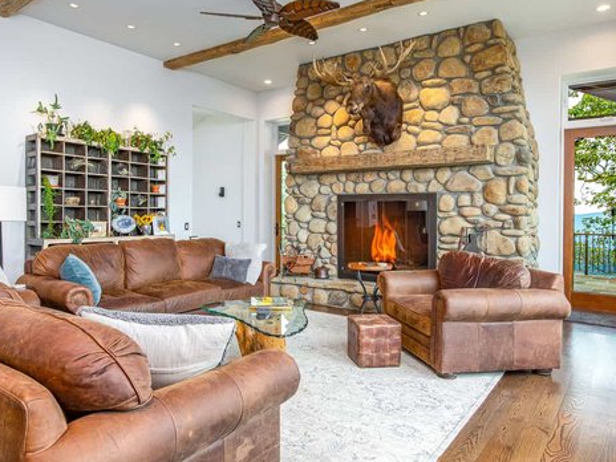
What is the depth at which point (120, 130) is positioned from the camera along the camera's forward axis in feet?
19.4

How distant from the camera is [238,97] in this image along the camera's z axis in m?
7.74

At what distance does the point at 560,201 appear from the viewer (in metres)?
5.54

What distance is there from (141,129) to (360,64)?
3012mm

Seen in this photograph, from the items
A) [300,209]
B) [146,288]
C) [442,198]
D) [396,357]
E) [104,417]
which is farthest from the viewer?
[300,209]

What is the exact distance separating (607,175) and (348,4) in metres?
3.40

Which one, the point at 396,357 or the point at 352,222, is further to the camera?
the point at 352,222

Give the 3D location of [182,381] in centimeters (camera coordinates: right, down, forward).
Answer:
(-40, 48, 150)

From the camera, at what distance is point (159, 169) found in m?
6.31

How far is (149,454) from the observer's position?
120cm

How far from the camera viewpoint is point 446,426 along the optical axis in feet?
8.71

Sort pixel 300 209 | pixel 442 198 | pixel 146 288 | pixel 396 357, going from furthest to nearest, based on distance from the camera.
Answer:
pixel 300 209 > pixel 442 198 > pixel 146 288 > pixel 396 357

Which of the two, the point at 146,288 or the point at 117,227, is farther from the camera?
the point at 117,227

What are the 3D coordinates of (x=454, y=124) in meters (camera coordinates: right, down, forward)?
(1.64, -1.21, 5.38)

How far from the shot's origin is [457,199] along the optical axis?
17.8 feet

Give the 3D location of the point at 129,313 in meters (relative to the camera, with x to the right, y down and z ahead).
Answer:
(-0.67, 0.31, 1.74)

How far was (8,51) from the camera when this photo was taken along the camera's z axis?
15.5 ft

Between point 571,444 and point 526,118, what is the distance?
3817 mm

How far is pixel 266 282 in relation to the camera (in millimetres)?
5188

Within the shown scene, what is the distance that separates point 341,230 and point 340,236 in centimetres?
9

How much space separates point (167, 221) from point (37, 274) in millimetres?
2509

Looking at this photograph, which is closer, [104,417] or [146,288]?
[104,417]

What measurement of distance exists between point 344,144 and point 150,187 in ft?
8.62
